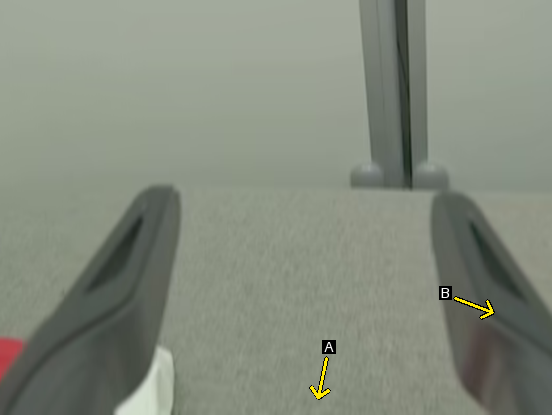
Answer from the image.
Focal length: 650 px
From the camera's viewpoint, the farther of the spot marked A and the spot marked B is the spot marked A.
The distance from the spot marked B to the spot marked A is nineteen centimetres.
